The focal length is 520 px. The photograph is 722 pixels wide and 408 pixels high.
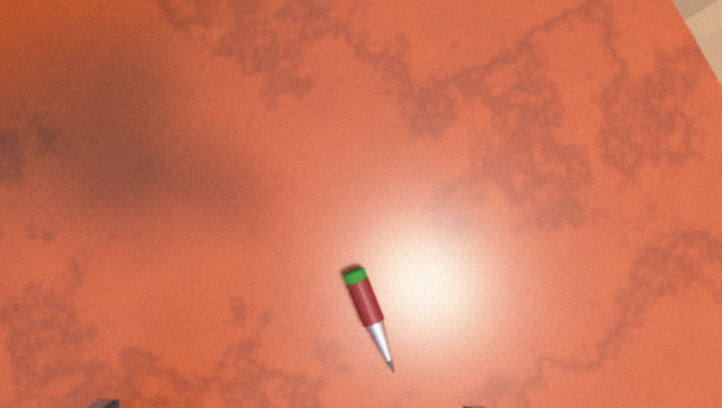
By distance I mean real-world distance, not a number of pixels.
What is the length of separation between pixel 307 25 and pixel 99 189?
209 millimetres

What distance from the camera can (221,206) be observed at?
40.6 centimetres

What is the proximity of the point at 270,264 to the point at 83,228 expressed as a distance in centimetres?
14.9

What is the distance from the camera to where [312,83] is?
41.2 centimetres

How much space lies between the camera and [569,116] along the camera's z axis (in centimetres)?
42.6

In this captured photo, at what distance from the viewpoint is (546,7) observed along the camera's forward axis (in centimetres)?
42.6

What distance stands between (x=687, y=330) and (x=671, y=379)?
4.3 cm

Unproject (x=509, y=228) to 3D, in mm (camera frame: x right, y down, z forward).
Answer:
(120, 20, 422)

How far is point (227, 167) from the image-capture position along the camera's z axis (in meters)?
0.41

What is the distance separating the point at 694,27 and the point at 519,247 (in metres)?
0.94

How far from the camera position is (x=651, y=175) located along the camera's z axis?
43.0 cm

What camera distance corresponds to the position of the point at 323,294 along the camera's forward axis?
16.18 inches

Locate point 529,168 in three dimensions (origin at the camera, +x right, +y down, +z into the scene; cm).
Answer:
(13.7, -2.9, 42.3)

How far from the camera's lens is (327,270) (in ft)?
1.35

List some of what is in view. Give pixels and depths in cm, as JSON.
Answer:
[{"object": "marker", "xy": [369, 310], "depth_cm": 39.5}]
